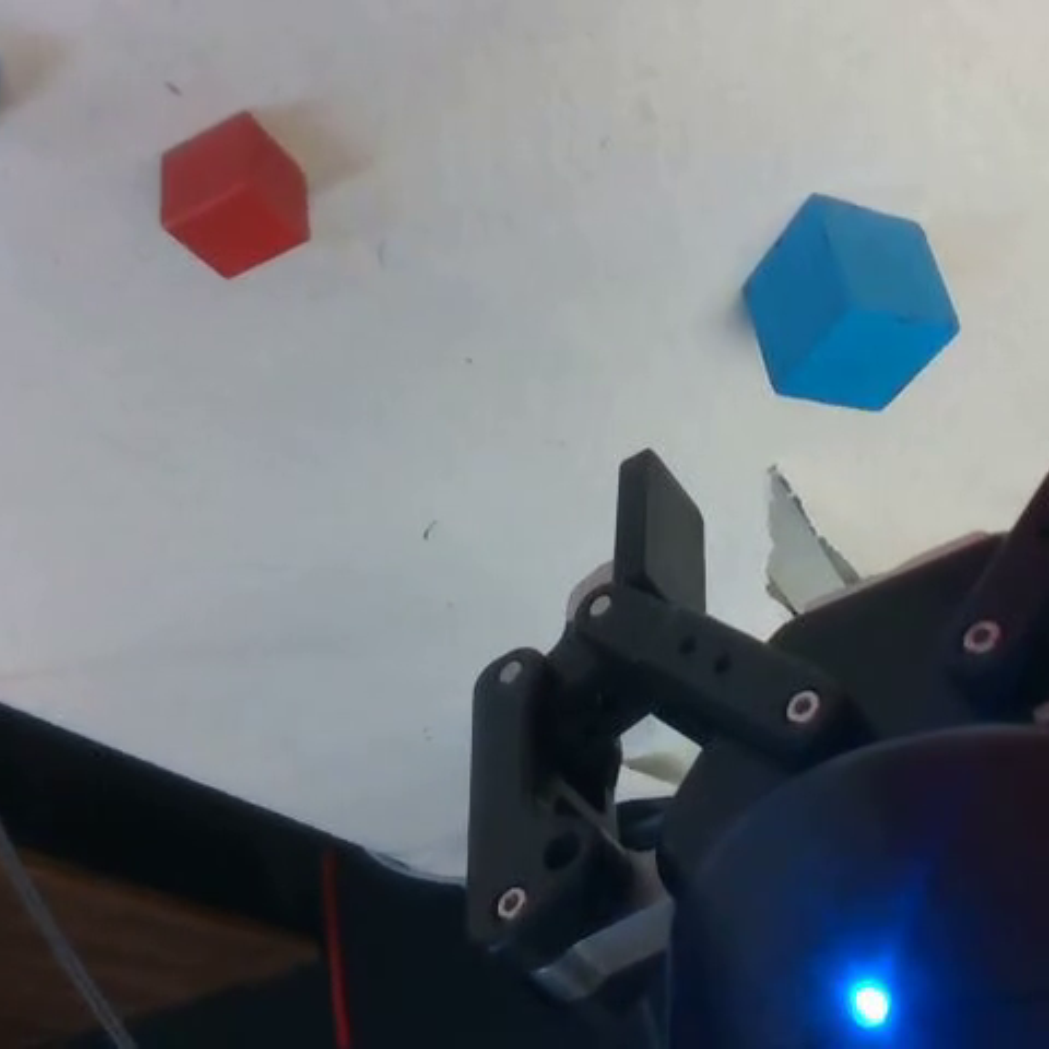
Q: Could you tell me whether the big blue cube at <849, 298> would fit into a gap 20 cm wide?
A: yes
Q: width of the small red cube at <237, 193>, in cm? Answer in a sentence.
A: The breadth of the small red cube at <237, 193> is about 4.4 cm.
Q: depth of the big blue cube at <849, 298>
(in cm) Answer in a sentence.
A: The big blue cube at <849, 298> lies at roughly 43.3 cm from the camera.
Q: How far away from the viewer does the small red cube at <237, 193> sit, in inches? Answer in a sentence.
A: The small red cube at <237, 193> has a depth from the camera of 14.5 in.
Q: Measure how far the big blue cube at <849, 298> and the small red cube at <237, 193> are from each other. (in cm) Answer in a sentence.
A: The segment joining the big blue cube at <849, 298> and the small red cube at <237, 193> has a length of 18.9 cm.
